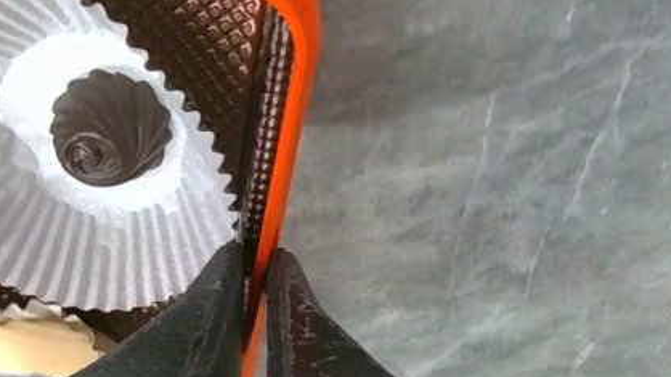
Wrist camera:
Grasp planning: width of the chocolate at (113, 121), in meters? 0.027
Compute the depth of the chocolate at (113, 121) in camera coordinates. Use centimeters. 16.7
